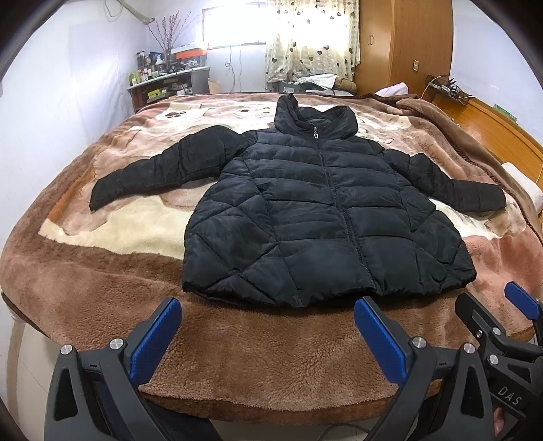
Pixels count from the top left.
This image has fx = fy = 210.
Between the bed at [272, 356] and point [90, 234], what's the distance? (Unit: mm)
Answer: 428 mm
nearer the camera? point [215, 348] or point [325, 192]
Answer: Point [215, 348]
I wonder if point [274, 108] is further away from the camera than the bed at [272, 356].
Answer: Yes
From this vantage point, how far off is point [304, 326]? (Unit: mm)
Answer: 234 mm
What is the true 3D distance from point [218, 340] to point [325, 192]? (Unit: mm)
Answer: 306 mm
Between point [358, 242] and point [218, 340], which is nearer the lens?
Answer: Point [218, 340]
Depth of point [90, 234] from the viewer? (Unit: mm)
Answer: 325 mm
how far is it point [274, 108] to point [215, 348]
(Unit: mm)
Answer: 1005 mm
